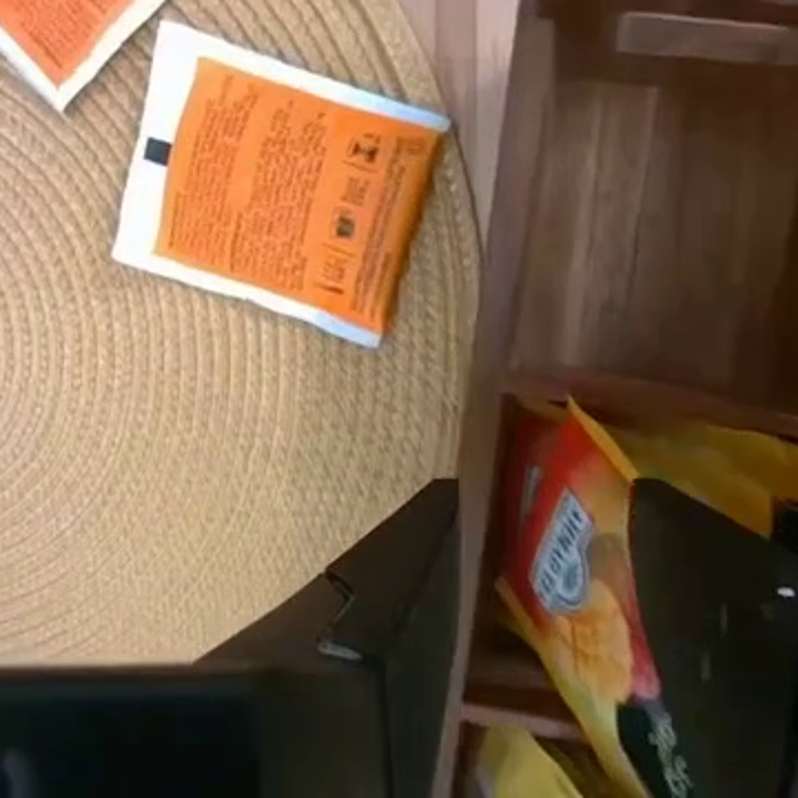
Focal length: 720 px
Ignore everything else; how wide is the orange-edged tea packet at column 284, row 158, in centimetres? Just about 8.2 centimetres.
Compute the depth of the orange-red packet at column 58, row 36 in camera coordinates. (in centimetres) 19.6 centimetres, roughly.
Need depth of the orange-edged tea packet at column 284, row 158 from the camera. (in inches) About 7.6 inches from the camera.
